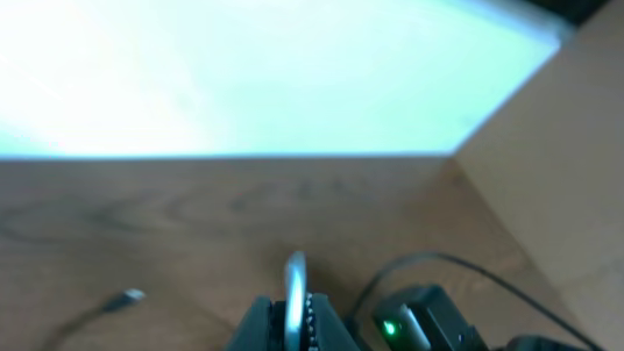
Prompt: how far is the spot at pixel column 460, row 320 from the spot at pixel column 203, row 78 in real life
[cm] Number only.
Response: 42.0

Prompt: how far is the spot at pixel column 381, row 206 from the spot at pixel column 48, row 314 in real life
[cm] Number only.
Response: 58.6

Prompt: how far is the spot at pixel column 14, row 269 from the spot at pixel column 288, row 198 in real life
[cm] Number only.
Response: 40.1

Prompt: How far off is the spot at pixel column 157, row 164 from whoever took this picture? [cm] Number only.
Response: 58.0

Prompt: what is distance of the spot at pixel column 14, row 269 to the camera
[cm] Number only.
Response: 39.5

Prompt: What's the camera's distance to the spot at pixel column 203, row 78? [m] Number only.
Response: 0.511

